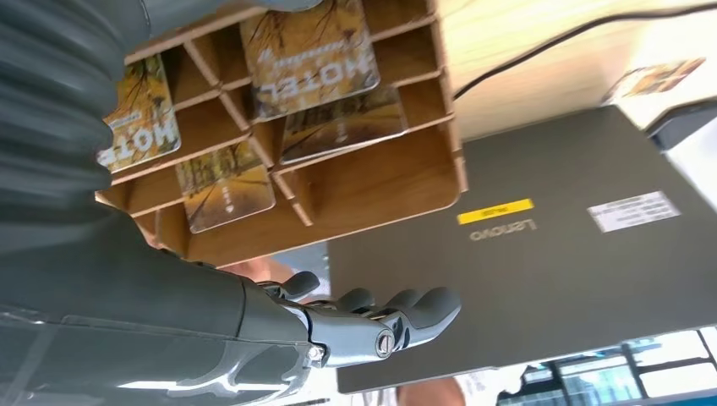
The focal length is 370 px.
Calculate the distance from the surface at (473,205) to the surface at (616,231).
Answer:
Estimated: 5.1 inches.
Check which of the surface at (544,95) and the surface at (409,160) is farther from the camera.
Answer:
The surface at (544,95) is the more distant one.
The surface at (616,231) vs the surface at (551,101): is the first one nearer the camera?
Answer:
yep
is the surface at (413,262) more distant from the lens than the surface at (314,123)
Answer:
yep
